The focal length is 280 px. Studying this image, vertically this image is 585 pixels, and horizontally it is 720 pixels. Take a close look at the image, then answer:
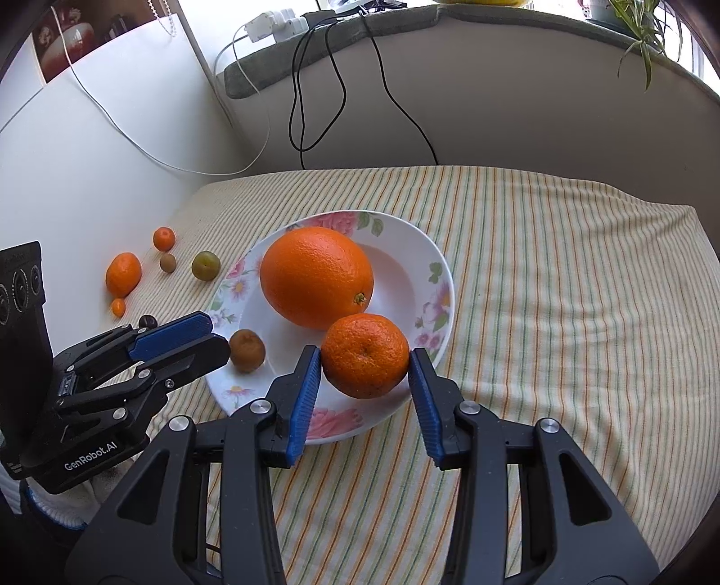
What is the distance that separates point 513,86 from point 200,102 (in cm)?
56.2

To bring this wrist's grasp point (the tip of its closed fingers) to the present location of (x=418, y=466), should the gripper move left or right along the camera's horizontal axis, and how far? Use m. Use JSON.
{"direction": "right", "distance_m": 0.030}

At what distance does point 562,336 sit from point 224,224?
1.254ft

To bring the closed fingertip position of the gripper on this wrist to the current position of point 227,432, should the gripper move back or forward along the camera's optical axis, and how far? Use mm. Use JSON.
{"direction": "back", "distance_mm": 67}

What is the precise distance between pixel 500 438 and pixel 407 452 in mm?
89

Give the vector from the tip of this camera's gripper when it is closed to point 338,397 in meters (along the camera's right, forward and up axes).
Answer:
(-0.014, 0.017, -0.027)

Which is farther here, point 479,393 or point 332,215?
point 332,215

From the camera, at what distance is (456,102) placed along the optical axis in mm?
320

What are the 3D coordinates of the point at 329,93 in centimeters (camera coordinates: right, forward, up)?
(-5.1, 36.0, 30.1)

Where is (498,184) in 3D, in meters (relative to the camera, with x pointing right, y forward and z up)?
(0.138, 0.242, 0.100)

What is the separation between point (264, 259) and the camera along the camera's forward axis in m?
0.167

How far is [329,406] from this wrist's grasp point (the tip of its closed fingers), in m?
0.037

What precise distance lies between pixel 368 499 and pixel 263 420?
9.9 centimetres

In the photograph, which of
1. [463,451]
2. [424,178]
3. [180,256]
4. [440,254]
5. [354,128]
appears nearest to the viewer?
[463,451]

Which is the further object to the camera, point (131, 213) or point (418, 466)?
point (131, 213)

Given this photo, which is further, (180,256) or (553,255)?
(180,256)

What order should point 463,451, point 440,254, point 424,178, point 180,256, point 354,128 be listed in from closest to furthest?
point 463,451 < point 440,254 < point 424,178 < point 180,256 < point 354,128

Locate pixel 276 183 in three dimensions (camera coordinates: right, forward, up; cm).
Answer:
(-11.6, 35.0, 13.8)

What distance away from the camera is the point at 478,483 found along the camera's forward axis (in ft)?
0.154

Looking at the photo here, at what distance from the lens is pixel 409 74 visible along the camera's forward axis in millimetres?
307

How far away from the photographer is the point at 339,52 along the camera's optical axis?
0.301m

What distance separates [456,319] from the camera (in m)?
0.175

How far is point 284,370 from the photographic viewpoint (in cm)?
17.6

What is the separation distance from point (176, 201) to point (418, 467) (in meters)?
0.549

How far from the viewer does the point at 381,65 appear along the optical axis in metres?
0.304

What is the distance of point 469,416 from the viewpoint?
0.071 m

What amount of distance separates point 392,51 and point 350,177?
0.209 m
